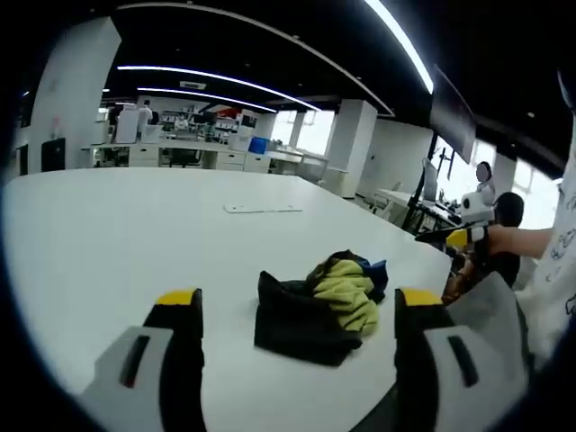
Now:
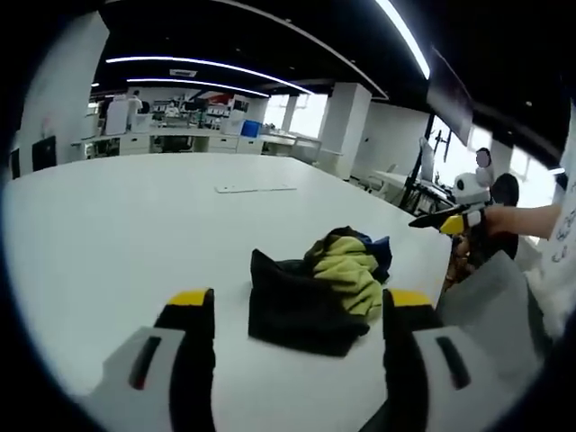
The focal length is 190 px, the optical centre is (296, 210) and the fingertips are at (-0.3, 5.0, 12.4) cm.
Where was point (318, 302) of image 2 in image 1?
[316, 319]
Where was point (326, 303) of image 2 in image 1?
[324, 320]
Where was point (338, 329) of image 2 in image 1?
[335, 343]
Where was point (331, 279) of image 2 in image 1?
[329, 299]
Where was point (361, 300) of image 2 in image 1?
[356, 317]
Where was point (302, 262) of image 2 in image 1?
[304, 283]
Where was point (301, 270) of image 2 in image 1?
[302, 290]
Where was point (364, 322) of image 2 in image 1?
[358, 338]
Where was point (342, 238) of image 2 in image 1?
[342, 261]
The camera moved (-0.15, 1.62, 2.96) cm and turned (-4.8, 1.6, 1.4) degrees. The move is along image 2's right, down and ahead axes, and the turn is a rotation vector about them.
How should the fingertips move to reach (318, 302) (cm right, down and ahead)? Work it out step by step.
Match in image 1: (316, 319)
Lens distortion: too large to triangulate
Estimated depth ≈ 21.7 cm
Right of the camera ≈ 2.8 cm
Down from the camera ≈ 11.6 cm
Offset = (right, down, depth) - fingertips = (2.8, 11.6, 21.7) - (-0.3, 5.0, 12.4) = (3.1, 6.6, 9.3) cm
Between the fingers? no
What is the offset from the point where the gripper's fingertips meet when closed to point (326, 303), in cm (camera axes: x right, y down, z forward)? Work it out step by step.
Match in image 1: (324, 320)
Lens distortion: too large to triangulate
Estimated depth ≈ 21.5 cm
Right of the camera ≈ 3.8 cm
Down from the camera ≈ 11.7 cm
Offset = (right, down, depth) - fingertips = (3.8, 11.7, 21.5) - (-0.3, 5.0, 12.4) = (4.1, 6.7, 9.1) cm
Between the fingers? no
